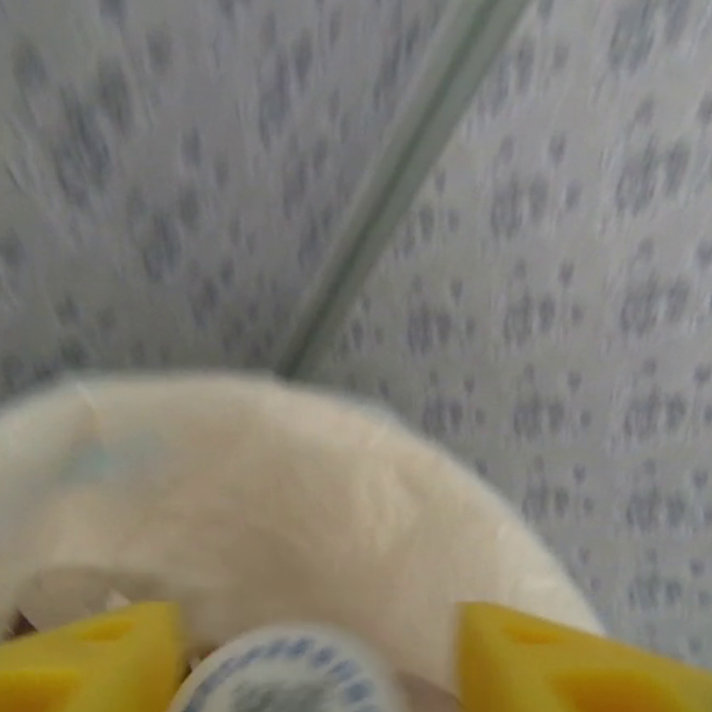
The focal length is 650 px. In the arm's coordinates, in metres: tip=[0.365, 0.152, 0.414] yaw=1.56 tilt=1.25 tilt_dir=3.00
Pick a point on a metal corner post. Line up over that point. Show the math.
Metal corner post: pixel (397, 183)
Going straight down, the gripper lands at: (314, 638)
Offset right in the image ≈ 0.112 m
Offset up in the image ≈ 0.412 m
Image right, in the arm's axes = (cos(yaw), sin(yaw)) = (cos(1.56), sin(1.56)) = (0.011, 1.000)
Image up, in the arm's axes = (-sin(yaw), cos(yaw)) = (-1.000, 0.011)
Move = offset right × image right + offset up × image up = 0.112 × (0.011, 1.000) + 0.412 × (-1.000, 0.011) = (-0.411, 0.117) m
Goal = tip + move = (0.365, 0.152) + (-0.411, 0.117) = (-0.046, 0.269) m
Distance to move = √((-0.411)² + 0.117²) = 0.427 m
Already lined up (within 0.02 m)? 0.427 ≥ 0.02, so no
